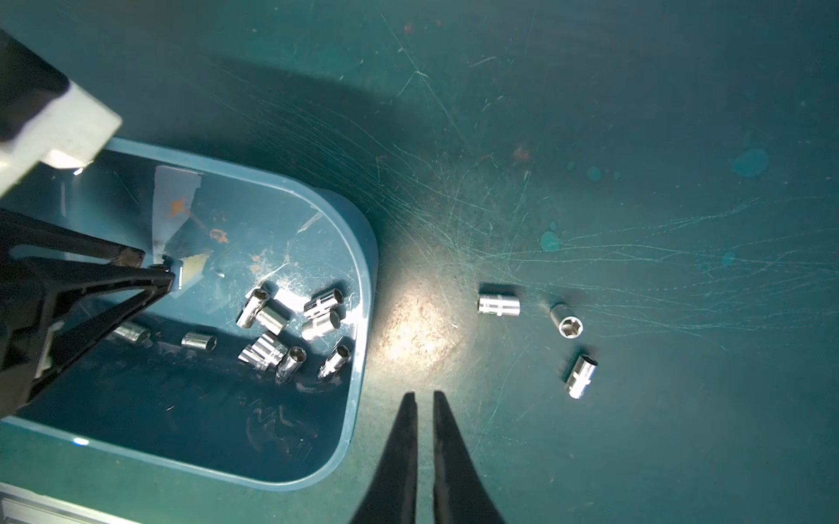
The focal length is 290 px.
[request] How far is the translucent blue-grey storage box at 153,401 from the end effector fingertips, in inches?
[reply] roughly 8.5 in
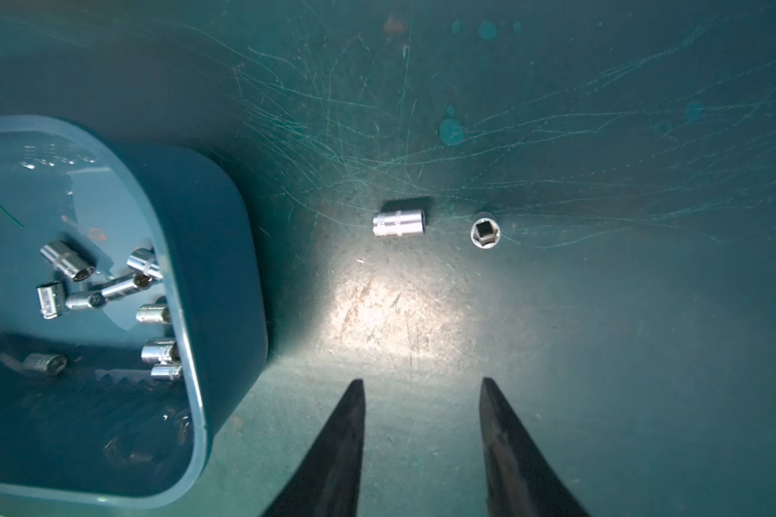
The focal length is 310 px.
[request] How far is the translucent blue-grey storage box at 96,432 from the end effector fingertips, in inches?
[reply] roughly 8.5 in
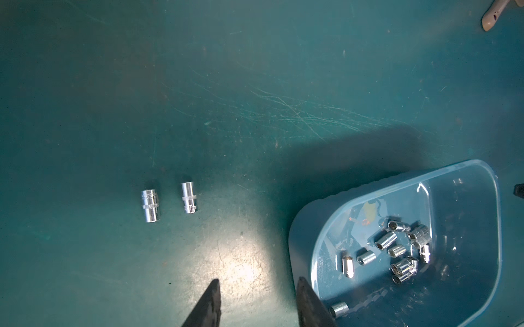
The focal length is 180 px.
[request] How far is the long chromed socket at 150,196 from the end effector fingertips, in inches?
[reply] roughly 4.3 in
